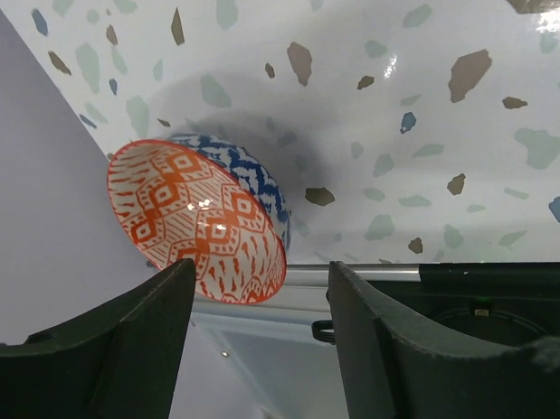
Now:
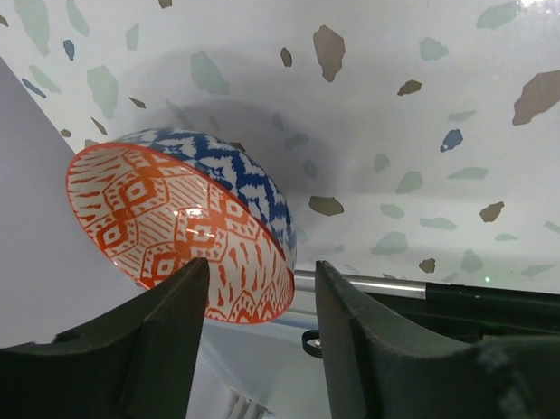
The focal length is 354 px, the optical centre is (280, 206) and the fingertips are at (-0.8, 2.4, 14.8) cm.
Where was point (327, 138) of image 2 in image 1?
[310, 134]
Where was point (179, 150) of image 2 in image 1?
[187, 142]
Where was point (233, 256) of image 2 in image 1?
[245, 249]
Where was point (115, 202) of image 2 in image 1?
[146, 203]
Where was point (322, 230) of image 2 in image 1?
[320, 221]
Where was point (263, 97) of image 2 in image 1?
[257, 105]
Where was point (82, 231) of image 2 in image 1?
[119, 226]
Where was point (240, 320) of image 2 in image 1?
[249, 300]
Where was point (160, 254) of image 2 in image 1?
[183, 249]
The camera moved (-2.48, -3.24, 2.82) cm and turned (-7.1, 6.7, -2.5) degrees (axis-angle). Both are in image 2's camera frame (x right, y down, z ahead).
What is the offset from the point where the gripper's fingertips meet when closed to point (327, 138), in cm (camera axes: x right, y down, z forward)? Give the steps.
Match in image 1: (310, 134)
Lens distortion: small
Corrected for the turn = (310, 134) rotated by (7.1, -6.7, 2.5) degrees = (273, 88)
Shift in x = 273 - 327 = -54 px
Pixels from centre = 273 - 280 = -7 px
Depth = (focal length * move right - pixels from centre * move ahead) / shift = (354 * (-2.48) - (-7) * 2.82) / (-54) = (-877.92 - (-19.74)) / (-54) = -858.18 / (-54) = 15.9 cm
Right of the camera = (x - centre x) * depth / focal length = (327 - 280) * 15.9 / 354 = 2.1 cm
Down from the camera = (y - centre y) * depth / focal length = (138 - 206) * 15.9 / 354 = -3.1 cm
Offset = (right, down, depth) - fingertips = (2.1, -3.1, 15.9) - (-0.8, 2.4, 14.8) = (2.9, -5.5, 1.1) cm
Would the fingertips close on that exact spot? no
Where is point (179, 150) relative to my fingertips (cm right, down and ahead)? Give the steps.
Match in image 1: (187, 142)
Lens distortion: small
Corrected for the turn = (187, 142) rotated by (7.1, -6.7, 2.5) degrees = (141, 87)
Shift in y = 87 - 150 = -63 px
Pixels from centre = 87 - 206 = -119 px
Depth = (focal length * move down - pixels from centre * move ahead) / shift = (354 * (-3.24) - (-119) * 2.82) / (-63) = (-1146.96 - (-335.58)) / (-63) = -811.38 / (-63) = 12.9 cm
Right of the camera = (x - centre x) * depth / focal length = (179 - 280) * 12.9 / 354 = -3.7 cm
Down from the camera = (y - centre y) * depth / focal length = (150 - 206) * 12.9 / 354 = -2.0 cm
Offset = (right, down, depth) - fingertips = (-3.7, -2.0, 12.9) - (-0.8, 2.4, 14.8) = (-2.9, -4.4, -1.9) cm
Would the fingertips close on that exact spot? no
